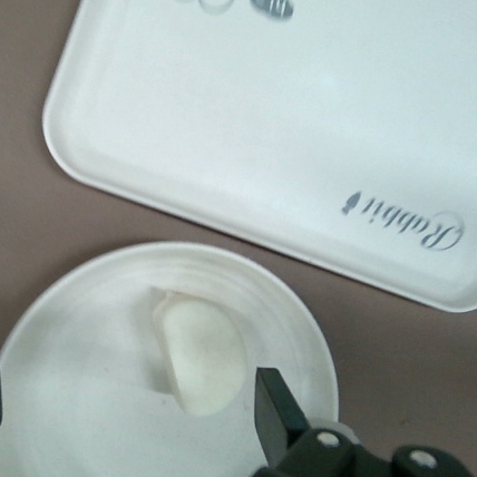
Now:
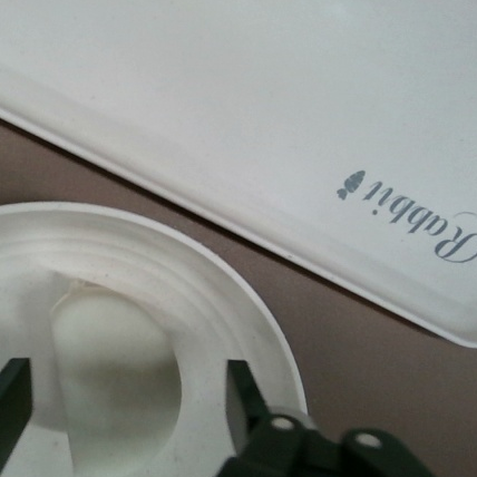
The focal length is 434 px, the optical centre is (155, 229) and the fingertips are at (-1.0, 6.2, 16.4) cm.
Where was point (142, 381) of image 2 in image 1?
[221, 351]
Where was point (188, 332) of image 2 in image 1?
[245, 319]
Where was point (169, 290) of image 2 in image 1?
[229, 291]
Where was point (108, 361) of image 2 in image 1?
[199, 340]
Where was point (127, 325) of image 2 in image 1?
[208, 317]
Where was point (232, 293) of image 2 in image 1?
[273, 290]
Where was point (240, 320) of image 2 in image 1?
[280, 307]
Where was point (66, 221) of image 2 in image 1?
[160, 254]
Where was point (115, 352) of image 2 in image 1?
[203, 335]
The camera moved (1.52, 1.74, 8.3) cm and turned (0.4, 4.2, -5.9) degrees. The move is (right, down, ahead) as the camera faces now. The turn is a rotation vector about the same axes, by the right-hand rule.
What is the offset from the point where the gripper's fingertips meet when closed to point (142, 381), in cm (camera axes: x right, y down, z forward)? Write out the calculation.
In image 1: (221, 351)
Lens distortion: small
With the camera's turn undone = (221, 351) rotated by (-0.4, -4.2, 5.9) degrees = (176, 358)
Parallax in x = 176 - 142 = 34 px
Pixels from centre = 176 - 155 = 21 px
Depth = (focal length * move right - pixels from centre * move ahead) / parallax = (434 * 1.52 - 21 * 8.3) / 34 = (659.68 - 174.3) / 34 = 485.38 / 34 = 14.3 cm
Right of the camera = (x - centre x) * depth / focal length = (142 - 155) * 14.3 / 434 = -0.4 cm
Down from the camera = (y - centre y) * depth / focal length = (381 - 229) * 14.3 / 434 = 5.0 cm
From the fingertips = (right, down, depth) - fingertips = (-0.4, 5.0, 14.3) - (-1.0, 6.2, 16.4) = (0.6, -1.2, -2.1) cm
Between the fingers? maybe
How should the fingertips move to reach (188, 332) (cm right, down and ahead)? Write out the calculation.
In image 1: (245, 319)
Lens distortion: small
With the camera's turn undone = (245, 319) rotated by (-0.4, -4.2, 5.9) degrees = (203, 328)
Parallax in x = 203 - 188 = 15 px
Pixels from centre = 203 - 155 = 48 px
Depth = (focal length * move right - pixels from centre * move ahead) / parallax = (434 * 1.52 - 48 * 8.3) / 15 = (659.68 - 398.4) / 15 = 261.28 / 15 = 17.4 cm
Right of the camera = (x - centre x) * depth / focal length = (188 - 155) * 17.4 / 434 = 1.3 cm
Down from the camera = (y - centre y) * depth / focal length = (332 - 229) * 17.4 / 434 = 4.1 cm
From the fingertips = (right, down, depth) - fingertips = (1.3, 4.1, 17.4) - (-1.0, 6.2, 16.4) = (2.3, -2.1, 1.0) cm
Between the fingers? no
